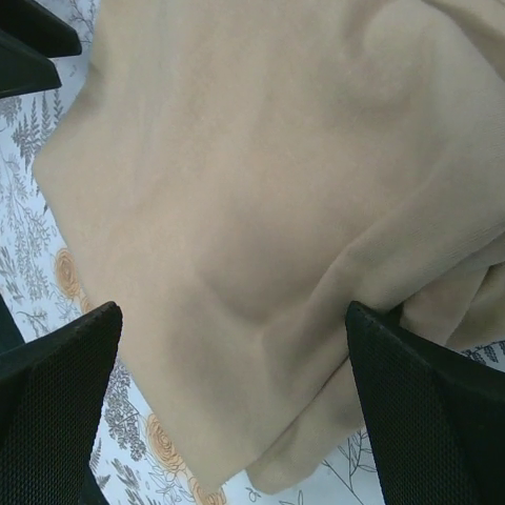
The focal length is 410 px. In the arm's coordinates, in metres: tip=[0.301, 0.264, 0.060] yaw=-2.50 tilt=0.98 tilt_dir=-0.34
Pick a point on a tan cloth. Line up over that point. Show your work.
Tan cloth: at (260, 165)
Where the gripper would land: (265, 301)
Gap right in the image ≈ -0.002 m
Gap up in the image ≈ 0.053 m
Image right, in the arm's axes = (cos(yaw), sin(yaw)) = (cos(-2.50), sin(-2.50)) = (-0.801, -0.598)
Image up, in the arm's axes = (-sin(yaw), cos(yaw)) = (0.598, -0.801)
Move = gap right · image right + gap up · image up = -0.002 · (-0.801, -0.598) + 0.053 · (0.598, -0.801) = (0.033, -0.041) m
New position = tip + move = (0.301, 0.264) + (0.033, -0.041) = (0.334, 0.223) m
Length of the move = √(0.033² + (-0.041)²) = 0.053 m
Already lined up (within 0.02 m)? 0.053 ≥ 0.02, so no
